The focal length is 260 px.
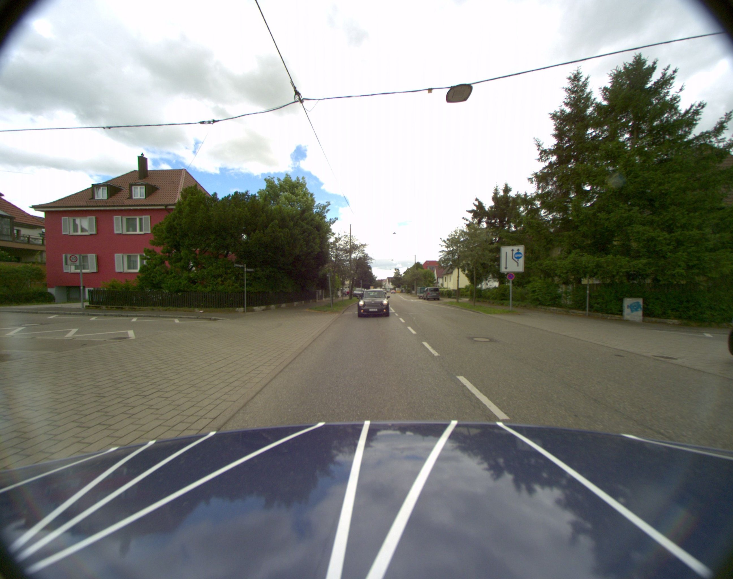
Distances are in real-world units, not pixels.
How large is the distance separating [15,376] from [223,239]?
9.83 m

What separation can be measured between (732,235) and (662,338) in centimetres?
698

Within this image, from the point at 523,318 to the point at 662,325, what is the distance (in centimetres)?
554

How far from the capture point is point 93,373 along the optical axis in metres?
4.91

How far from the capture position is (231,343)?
314 inches

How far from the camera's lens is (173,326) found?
34.5ft

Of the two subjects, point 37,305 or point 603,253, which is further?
point 37,305

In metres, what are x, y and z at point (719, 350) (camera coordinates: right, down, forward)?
(9.58, 1.58, 7.00)

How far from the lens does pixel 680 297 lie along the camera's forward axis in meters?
12.0

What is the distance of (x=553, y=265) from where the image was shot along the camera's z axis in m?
14.7

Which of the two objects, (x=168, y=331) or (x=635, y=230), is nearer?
(x=168, y=331)

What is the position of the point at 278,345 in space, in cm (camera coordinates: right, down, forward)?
(-265, 159, 766)

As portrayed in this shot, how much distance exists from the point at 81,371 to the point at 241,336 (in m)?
4.14

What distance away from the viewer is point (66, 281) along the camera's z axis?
19.9 meters

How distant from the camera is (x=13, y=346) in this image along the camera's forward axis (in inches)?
272

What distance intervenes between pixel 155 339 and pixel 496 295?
24.9 metres

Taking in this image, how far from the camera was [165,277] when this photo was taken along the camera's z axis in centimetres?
1398

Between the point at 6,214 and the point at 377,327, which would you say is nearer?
the point at 377,327

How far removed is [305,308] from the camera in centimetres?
1962

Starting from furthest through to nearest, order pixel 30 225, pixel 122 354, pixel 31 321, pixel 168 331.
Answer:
pixel 30 225
pixel 31 321
pixel 168 331
pixel 122 354

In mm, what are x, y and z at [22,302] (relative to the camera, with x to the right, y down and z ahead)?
(-24274, 679, 18083)

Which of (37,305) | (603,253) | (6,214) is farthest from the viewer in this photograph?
(6,214)

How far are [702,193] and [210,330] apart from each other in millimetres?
20750
